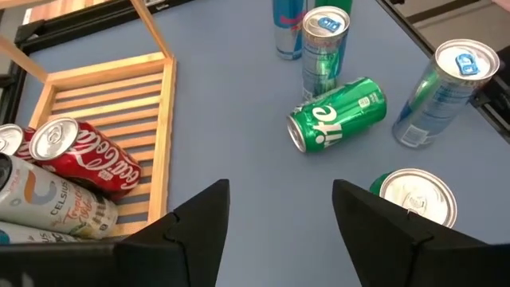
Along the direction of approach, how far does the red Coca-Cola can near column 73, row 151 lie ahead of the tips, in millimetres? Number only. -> 158
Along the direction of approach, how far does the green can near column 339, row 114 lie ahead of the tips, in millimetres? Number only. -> 215
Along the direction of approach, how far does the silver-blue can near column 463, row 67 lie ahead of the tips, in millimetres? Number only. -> 152
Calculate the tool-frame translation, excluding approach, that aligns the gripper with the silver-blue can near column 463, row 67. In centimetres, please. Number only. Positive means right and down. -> 18.1, -4.3
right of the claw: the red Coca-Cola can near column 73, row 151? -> Nope
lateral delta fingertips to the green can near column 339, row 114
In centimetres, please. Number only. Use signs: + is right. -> 8.9
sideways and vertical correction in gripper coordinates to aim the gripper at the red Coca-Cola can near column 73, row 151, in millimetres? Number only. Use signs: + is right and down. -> -208, 43
